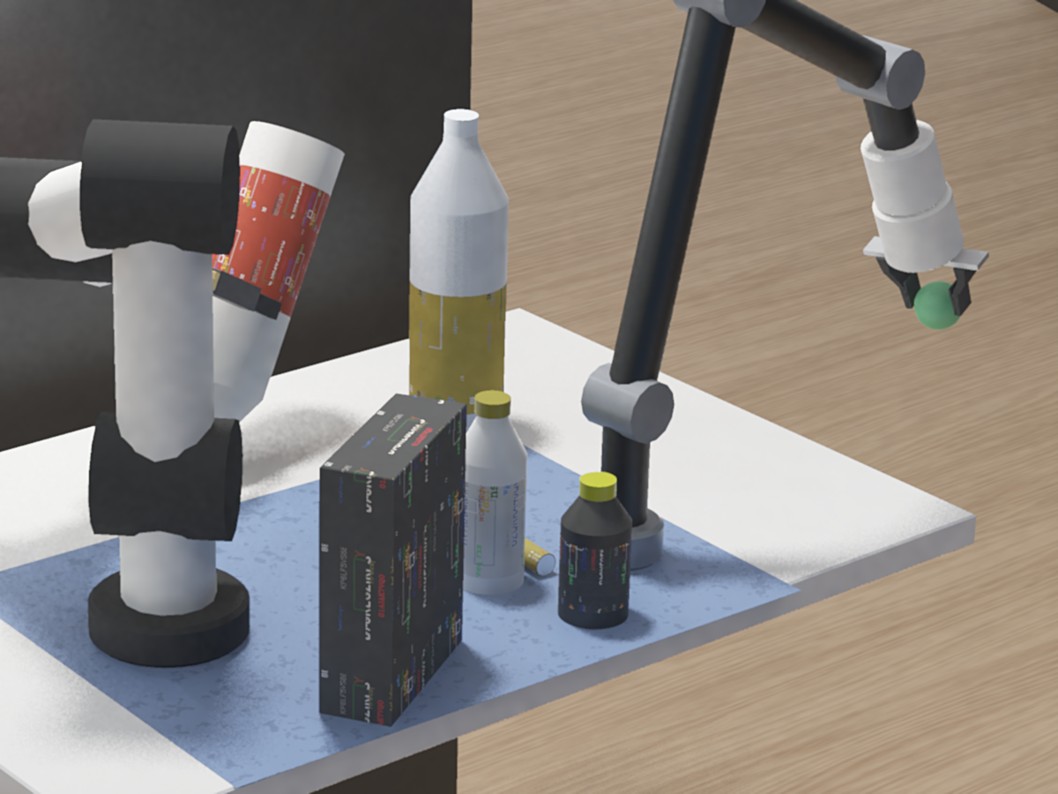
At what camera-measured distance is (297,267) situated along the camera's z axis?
2.894 metres

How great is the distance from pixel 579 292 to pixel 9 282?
304.8cm

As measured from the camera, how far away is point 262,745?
2.467 metres

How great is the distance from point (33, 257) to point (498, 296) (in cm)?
48.4

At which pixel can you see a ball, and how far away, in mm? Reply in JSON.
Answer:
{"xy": [935, 306], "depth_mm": 2997}

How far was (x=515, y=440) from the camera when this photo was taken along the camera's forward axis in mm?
2684

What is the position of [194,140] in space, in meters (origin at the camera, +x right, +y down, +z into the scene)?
(-0.252, -0.193, 2.454)

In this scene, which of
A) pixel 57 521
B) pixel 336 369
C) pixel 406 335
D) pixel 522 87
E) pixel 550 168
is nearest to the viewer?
pixel 57 521

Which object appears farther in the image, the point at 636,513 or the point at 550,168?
the point at 550,168

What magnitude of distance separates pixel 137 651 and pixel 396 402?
0.285 metres

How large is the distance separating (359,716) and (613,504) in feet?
0.944

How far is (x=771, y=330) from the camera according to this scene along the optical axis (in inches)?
231.09

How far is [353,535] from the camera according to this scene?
2448 mm

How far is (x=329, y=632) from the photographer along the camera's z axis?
2.486m

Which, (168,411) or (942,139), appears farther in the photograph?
(942,139)

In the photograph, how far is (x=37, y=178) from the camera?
8.643 ft

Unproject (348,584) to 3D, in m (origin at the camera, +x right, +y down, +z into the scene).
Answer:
(-0.136, 0.142, 2.465)

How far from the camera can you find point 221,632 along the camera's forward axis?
2585mm
